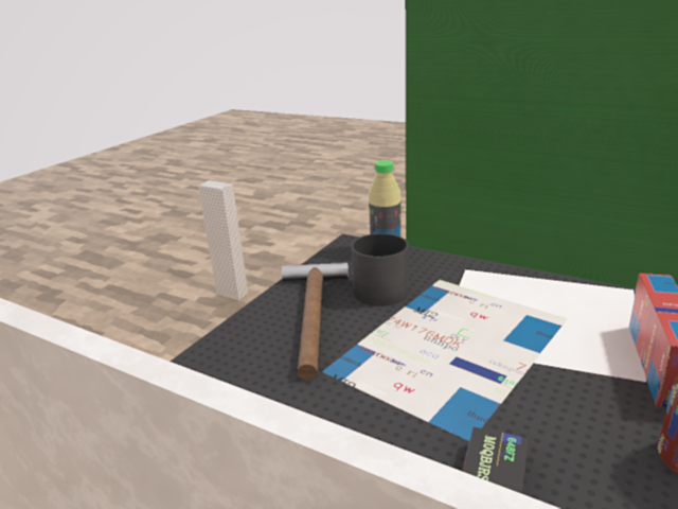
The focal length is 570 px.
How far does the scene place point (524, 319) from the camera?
2.684 feet

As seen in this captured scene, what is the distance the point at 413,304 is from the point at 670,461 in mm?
398

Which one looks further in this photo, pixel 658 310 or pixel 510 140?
pixel 510 140

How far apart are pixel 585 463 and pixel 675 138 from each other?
743 mm

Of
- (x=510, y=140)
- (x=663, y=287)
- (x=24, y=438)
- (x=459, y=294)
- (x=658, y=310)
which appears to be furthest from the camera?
(x=510, y=140)

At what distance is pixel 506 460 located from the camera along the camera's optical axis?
554 mm

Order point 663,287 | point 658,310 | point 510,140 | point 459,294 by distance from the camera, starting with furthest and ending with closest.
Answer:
point 510,140, point 459,294, point 663,287, point 658,310

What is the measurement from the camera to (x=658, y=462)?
0.573 m

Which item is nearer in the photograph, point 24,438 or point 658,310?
point 24,438

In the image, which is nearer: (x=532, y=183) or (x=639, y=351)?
(x=639, y=351)

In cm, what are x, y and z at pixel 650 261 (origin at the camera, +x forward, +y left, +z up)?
(116.6, -63.9, -1.4)

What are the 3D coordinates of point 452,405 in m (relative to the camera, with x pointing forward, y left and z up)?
(0.664, -0.133, -0.176)

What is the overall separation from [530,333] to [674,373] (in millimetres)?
195

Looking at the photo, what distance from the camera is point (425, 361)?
0.743 meters

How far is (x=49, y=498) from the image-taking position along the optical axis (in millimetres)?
506

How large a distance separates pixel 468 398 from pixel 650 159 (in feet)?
2.308

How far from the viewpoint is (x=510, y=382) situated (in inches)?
27.40

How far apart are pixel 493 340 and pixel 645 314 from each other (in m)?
0.189

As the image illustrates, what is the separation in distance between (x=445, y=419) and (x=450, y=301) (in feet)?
0.858

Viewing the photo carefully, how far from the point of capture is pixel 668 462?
55.8 cm

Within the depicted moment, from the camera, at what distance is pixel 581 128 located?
1133mm

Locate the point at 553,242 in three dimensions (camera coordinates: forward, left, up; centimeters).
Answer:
(125.5, -47.3, 2.7)

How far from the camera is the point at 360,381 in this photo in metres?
0.713
